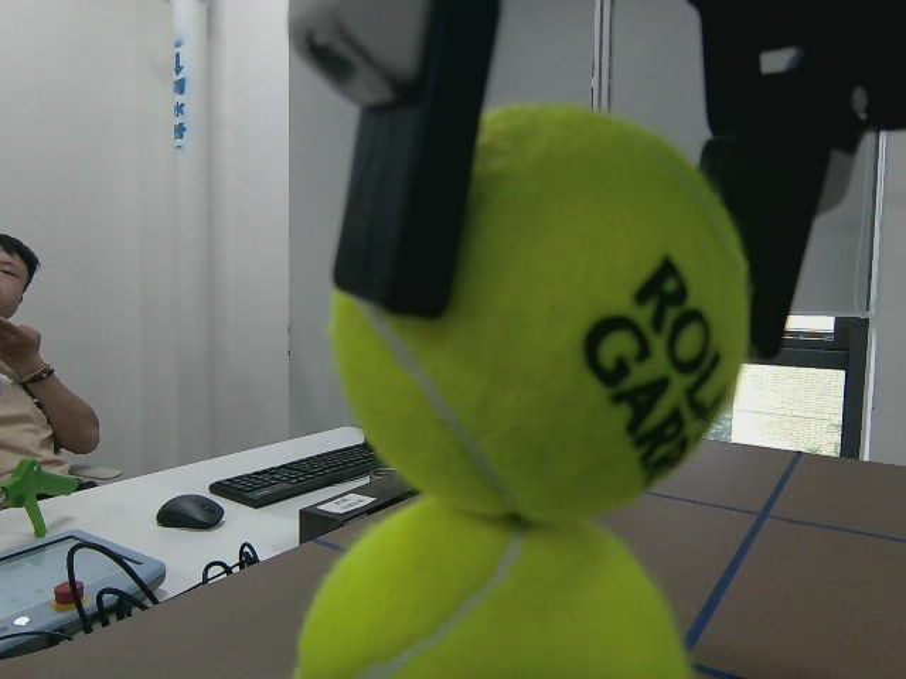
Input: Determine the physical width of the yellow-green tennis ball at <581, 360>. No need to be exact. Reply in plain English.
Output: In reality, the yellow-green tennis ball at <581, 360> is 7 cm wide.
Input: Tell me how far into the scene the yellow-green tennis ball at <581, 360> sits, measured from the camera. No need to be exact. Reply in plain English.
Output: The yellow-green tennis ball at <581, 360> lies at roughly 9 cm from the camera.
